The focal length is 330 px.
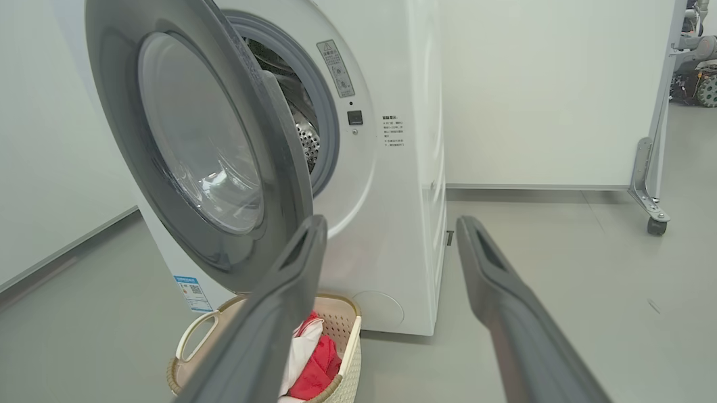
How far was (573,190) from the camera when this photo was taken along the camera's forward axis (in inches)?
44.86

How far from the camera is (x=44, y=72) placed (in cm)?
106.9

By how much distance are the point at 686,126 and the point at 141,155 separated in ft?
7.471

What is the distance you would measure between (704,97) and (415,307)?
2539 millimetres

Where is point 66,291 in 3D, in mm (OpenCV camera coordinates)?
(-959, 297, 1099)

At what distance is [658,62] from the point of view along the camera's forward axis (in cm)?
79.1

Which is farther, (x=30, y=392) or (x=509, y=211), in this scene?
(x=509, y=211)

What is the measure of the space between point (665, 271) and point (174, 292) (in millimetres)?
1295

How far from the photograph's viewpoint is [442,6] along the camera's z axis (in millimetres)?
909

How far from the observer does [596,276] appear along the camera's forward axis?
2.402 feet

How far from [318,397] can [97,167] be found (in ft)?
3.846

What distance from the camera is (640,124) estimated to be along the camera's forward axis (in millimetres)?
873

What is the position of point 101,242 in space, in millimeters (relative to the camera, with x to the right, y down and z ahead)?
(-1000, 160, 1319)

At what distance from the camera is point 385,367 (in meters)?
0.624

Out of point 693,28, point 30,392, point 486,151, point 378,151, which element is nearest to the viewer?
point 378,151

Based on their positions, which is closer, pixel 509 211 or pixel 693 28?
pixel 509 211

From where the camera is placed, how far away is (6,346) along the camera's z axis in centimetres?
87.8

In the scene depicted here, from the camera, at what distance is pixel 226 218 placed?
553 millimetres

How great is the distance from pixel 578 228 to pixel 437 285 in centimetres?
53.0

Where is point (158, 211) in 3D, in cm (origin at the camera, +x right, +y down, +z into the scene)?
(-33.6, 1.7, 57.6)

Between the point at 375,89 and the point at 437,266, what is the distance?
40.7 cm

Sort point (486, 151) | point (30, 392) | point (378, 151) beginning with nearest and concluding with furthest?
1. point (378, 151)
2. point (30, 392)
3. point (486, 151)

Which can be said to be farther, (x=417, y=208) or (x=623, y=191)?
(x=623, y=191)
